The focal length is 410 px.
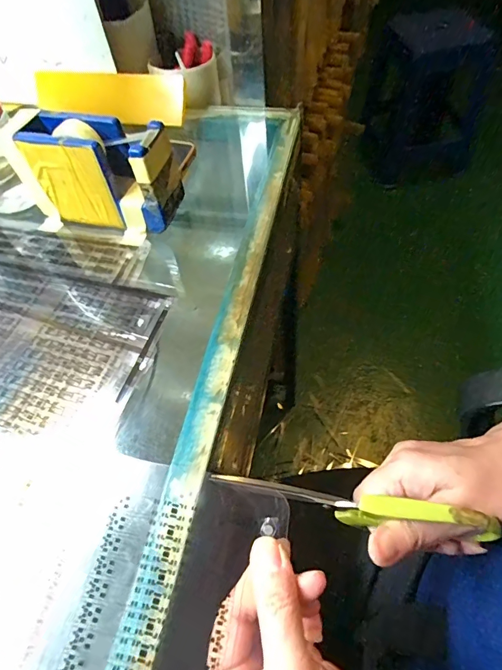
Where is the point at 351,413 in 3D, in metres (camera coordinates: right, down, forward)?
(0.268, 0.210, 1.071)

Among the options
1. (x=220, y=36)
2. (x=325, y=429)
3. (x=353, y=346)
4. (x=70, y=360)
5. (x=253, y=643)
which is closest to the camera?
(x=253, y=643)

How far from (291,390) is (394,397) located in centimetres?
28.0

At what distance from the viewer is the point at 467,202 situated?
1.42 meters

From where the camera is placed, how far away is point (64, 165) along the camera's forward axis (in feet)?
1.10

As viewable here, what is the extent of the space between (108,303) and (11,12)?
39.6cm

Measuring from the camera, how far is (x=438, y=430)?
40.49 inches

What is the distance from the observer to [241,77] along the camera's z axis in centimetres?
48.6

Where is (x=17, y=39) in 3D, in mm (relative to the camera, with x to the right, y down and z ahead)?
(-269, -341, 478)

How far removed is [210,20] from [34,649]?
2.041 feet

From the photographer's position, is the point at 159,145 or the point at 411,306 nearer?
the point at 159,145

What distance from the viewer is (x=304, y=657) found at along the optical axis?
0.18 meters

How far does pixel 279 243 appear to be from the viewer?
105.7cm

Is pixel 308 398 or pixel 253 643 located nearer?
pixel 253 643

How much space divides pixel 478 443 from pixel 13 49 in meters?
0.63

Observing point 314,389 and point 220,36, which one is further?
point 314,389

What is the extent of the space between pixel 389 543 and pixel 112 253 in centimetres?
30.4

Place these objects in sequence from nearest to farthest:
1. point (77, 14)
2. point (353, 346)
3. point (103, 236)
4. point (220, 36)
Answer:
point (103, 236) < point (77, 14) < point (220, 36) < point (353, 346)

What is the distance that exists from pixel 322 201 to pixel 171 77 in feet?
2.15

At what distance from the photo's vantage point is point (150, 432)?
262 millimetres

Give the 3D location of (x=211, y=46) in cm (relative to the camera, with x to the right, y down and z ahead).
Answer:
(-4.8, -35.4, 50.5)

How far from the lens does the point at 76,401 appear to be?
276 millimetres

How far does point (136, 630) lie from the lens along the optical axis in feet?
0.66
